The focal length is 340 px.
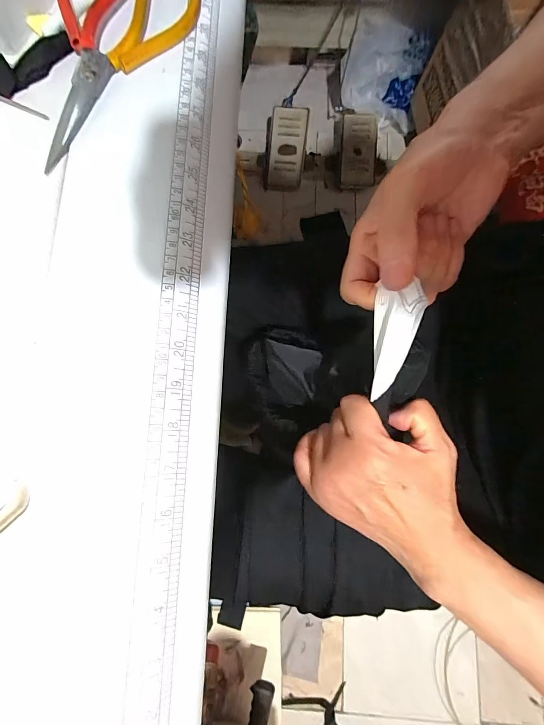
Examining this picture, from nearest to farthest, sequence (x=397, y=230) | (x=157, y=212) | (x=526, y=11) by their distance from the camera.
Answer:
1. (x=397, y=230)
2. (x=157, y=212)
3. (x=526, y=11)

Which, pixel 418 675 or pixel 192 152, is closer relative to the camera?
pixel 192 152

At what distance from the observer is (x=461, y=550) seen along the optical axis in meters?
0.246

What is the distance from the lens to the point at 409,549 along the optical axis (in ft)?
0.841

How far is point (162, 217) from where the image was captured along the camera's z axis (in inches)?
8.70

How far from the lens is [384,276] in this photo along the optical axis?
206mm

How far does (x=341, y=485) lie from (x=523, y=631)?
0.143m

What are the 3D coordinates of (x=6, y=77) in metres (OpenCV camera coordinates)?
(-0.194, -0.208, 0.229)

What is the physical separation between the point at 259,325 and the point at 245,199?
2.348 feet

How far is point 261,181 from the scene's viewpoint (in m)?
1.086

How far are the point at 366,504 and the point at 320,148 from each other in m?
1.175

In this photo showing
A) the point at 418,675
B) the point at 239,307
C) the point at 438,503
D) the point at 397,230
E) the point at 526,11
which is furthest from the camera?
the point at 526,11

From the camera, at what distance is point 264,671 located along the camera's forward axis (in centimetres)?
67.6

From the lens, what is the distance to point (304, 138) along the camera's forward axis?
1.051m

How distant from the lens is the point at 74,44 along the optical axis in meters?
0.232

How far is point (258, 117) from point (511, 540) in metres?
1.332

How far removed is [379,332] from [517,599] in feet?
0.654

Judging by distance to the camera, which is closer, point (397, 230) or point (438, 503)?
point (397, 230)

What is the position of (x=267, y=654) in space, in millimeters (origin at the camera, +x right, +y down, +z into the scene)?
(-15, 607, 697)

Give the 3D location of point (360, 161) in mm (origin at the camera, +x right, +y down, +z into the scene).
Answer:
(271, -640, 1090)

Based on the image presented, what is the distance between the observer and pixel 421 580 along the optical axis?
256mm

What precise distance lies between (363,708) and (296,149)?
4.928ft
